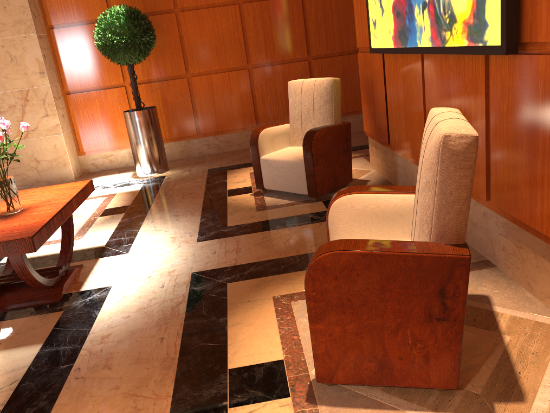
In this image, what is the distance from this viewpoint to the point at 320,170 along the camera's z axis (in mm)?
3971

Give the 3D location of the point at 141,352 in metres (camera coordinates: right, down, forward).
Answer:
(-0.63, 0.69, 2.31)

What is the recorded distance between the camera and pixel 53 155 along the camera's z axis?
5.99 metres

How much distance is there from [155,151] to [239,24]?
195cm

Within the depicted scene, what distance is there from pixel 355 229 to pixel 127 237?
87.0 inches

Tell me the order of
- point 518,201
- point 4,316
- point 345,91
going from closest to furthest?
point 518,201
point 4,316
point 345,91

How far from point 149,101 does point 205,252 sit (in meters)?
3.52

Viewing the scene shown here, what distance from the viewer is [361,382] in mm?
1828

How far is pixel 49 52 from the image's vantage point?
5853 millimetres

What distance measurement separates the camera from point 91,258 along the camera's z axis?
352 centimetres

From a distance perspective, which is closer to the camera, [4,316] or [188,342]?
[188,342]

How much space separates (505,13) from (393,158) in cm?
217

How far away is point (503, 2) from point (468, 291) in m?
1.35

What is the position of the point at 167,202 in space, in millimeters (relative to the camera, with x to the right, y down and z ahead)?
(-1035, -37, 4612)

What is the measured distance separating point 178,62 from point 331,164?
305 centimetres

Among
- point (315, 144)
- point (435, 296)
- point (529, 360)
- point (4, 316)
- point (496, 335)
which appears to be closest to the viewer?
point (435, 296)

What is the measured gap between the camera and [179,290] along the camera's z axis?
286 cm

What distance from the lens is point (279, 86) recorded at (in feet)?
20.7

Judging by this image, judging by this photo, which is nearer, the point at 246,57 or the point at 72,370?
the point at 72,370

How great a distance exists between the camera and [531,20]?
189 cm

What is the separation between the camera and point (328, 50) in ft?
20.4

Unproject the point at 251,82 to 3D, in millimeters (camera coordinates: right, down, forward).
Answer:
(-315, -1637, 6274)
